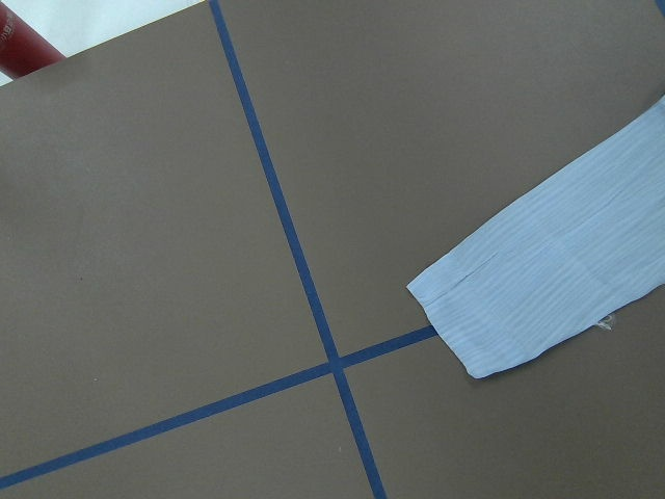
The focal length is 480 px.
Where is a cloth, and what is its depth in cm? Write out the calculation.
Position in the image: (574, 252)
Endpoints: (533, 189), (616, 309)
Size in pixels = √((616 − 533)² + (309 − 189)²) = 146 px
Physical size ≈ 12.3 cm
Distance from the camera = focal length × physical size ÷ size in pixels = 480 × 12.3 ÷ 146 = 40.4 cm
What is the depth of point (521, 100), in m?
0.451
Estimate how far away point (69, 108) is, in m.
0.508
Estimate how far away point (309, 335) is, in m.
0.437
